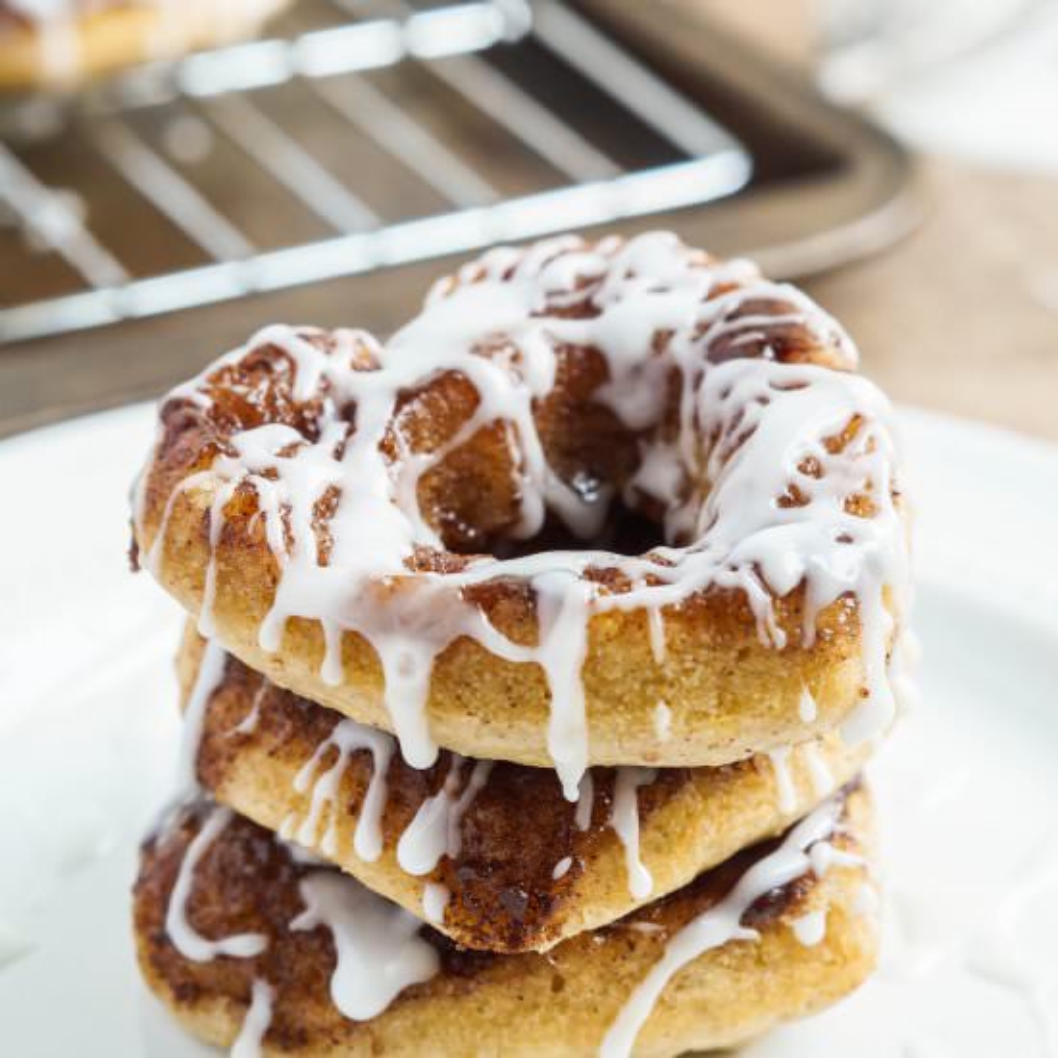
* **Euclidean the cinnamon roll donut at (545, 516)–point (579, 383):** 1.8 centimeters
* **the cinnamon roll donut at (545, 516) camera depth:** 39.2 centimeters
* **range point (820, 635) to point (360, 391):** 7.2 centimeters
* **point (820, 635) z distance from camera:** 34.7 centimeters
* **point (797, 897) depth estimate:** 38.1 centimeters
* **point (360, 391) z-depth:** 38.4 centimeters
